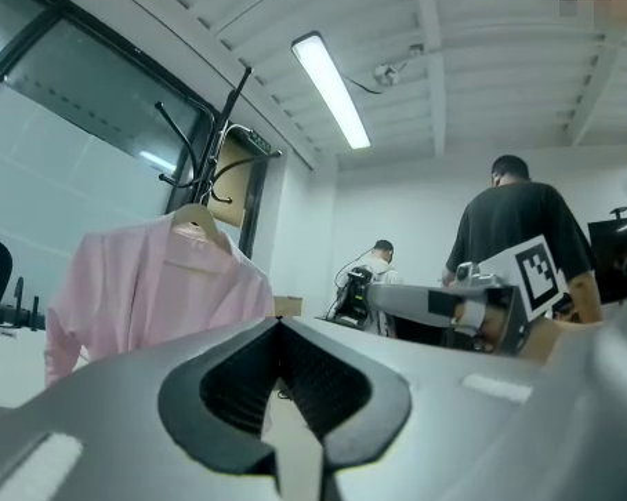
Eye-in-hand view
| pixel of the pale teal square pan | pale teal square pan not visible |
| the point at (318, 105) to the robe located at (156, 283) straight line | 87.9 inches |
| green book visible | NO |
